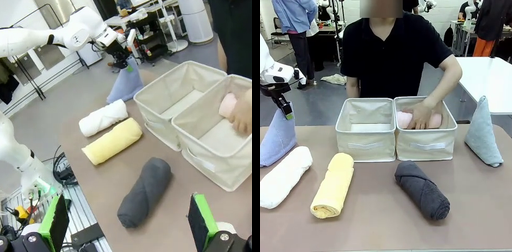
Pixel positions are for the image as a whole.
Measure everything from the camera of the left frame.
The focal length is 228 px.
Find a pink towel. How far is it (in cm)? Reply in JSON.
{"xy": [229, 104], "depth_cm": 66.6}
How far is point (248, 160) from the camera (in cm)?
49.5
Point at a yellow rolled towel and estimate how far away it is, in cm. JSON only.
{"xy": [112, 141], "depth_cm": 79.3}
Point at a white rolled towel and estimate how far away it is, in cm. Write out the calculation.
Location: (103, 117)
Edges: (81, 129), (126, 106)
Apparent size = sqrt((126 - 81)^2 + (129 - 106)^2) = 51 px
Real size ≈ 21.1 cm
Depth = focal length * real size / apparent size = 228 * 21.1 / 51 = 94.3 cm
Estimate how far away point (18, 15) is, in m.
3.288
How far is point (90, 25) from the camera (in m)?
0.781
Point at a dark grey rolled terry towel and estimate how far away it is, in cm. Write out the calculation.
Location: (145, 192)
Edges: (124, 227), (165, 161)
Apparent size = sqrt((165 - 124)^2 + (227 - 161)^2) = 78 px
Real size ≈ 21.2 cm
Depth = focal length * real size / apparent size = 228 * 21.2 / 78 = 62.0 cm
